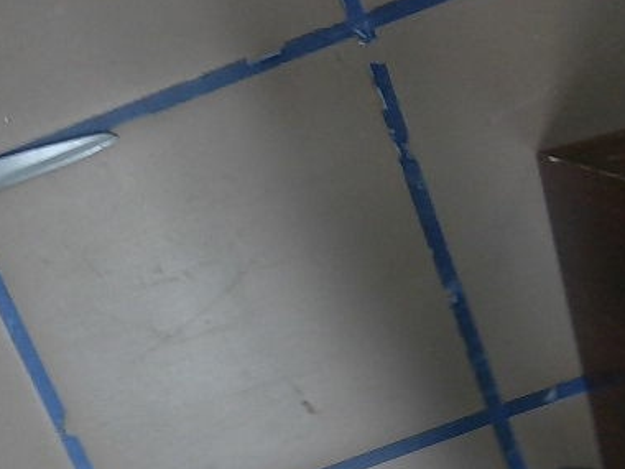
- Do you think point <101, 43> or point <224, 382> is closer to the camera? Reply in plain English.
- Closer: point <101, 43>
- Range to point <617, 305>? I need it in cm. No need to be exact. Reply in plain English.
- It's roughly 39 cm from the lens.
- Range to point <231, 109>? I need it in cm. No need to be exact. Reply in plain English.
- Roughly 42 cm from the viewpoint.
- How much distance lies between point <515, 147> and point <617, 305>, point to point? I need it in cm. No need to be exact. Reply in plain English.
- My estimate is 10 cm.
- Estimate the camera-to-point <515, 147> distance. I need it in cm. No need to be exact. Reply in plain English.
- Somewhere near 44 cm.
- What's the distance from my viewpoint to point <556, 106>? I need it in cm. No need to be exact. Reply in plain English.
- Estimated at 44 cm.
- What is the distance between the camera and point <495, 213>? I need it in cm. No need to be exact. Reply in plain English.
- 45 cm.
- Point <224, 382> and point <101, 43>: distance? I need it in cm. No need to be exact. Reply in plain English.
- ~21 cm
